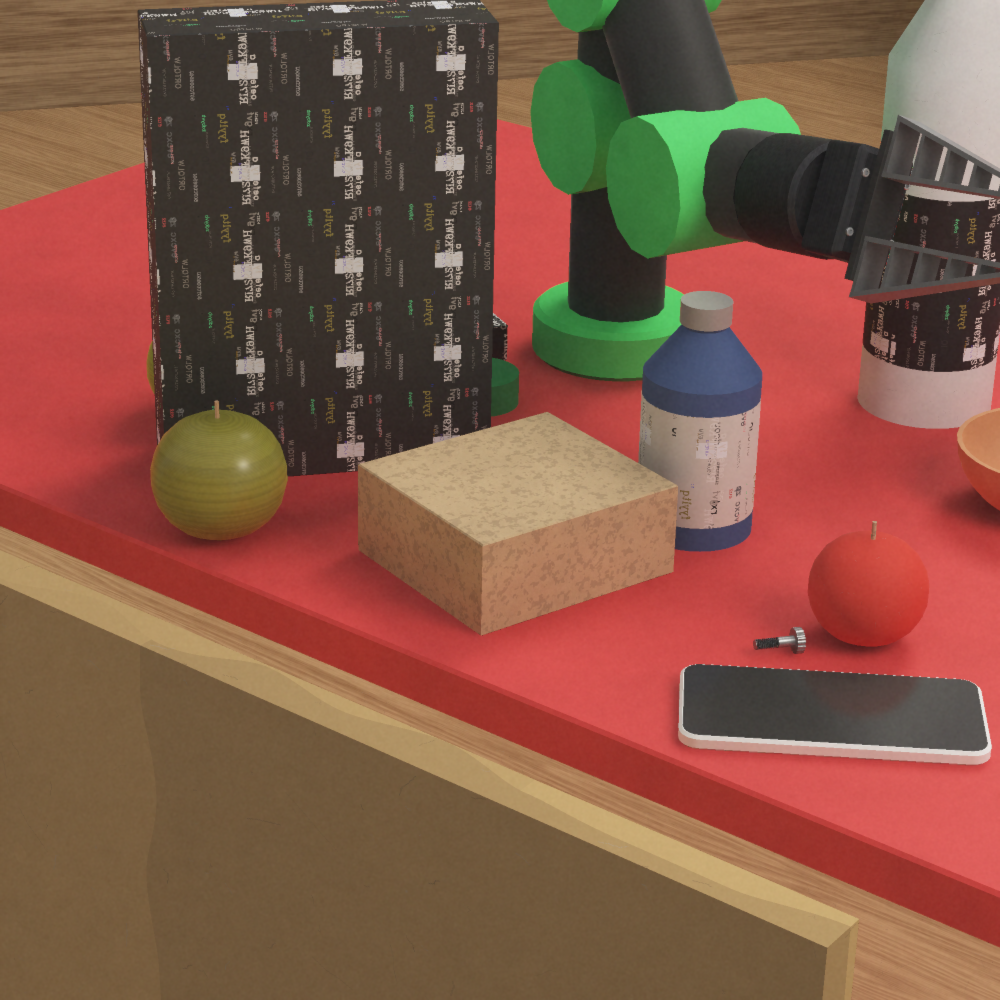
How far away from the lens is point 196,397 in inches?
58.15

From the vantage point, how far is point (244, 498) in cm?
139.8

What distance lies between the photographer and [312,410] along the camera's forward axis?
4.913 feet

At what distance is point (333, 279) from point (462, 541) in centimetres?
21.9

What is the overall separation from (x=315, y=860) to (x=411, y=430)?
2.029 ft

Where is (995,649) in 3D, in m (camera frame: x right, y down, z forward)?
(0.269, 0.081, 1.336)

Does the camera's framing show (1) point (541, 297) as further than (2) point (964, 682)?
Yes

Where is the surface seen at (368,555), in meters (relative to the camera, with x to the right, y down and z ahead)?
(-0.076, 0.032, 1.417)

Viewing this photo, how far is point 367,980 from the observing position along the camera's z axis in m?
0.931

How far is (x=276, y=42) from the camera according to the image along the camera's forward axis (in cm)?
139.4

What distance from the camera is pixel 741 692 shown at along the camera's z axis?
1.272 meters

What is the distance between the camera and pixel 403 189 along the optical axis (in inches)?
57.04

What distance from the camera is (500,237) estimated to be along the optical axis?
1911 mm

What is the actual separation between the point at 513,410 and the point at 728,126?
245mm

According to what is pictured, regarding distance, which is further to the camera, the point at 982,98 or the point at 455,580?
the point at 982,98

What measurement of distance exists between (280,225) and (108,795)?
52.9 centimetres

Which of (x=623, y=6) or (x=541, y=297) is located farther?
(x=541, y=297)
